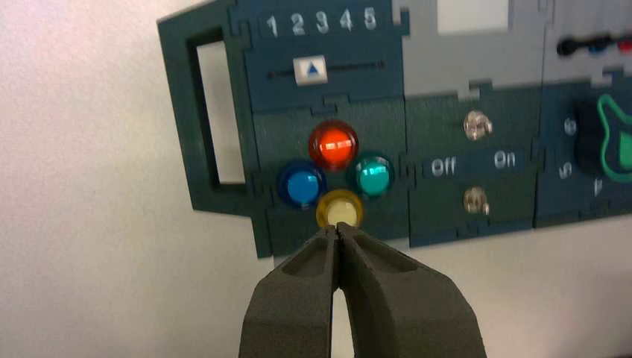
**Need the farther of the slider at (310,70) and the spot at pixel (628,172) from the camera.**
the spot at pixel (628,172)

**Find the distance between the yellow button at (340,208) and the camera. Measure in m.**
0.215 metres

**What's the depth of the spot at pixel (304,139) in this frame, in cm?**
21.1 centimetres

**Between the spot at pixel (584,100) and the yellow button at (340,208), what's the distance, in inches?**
7.5 inches

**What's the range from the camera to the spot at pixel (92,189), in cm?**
28.8 centimetres

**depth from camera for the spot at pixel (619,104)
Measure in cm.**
23.0 centimetres

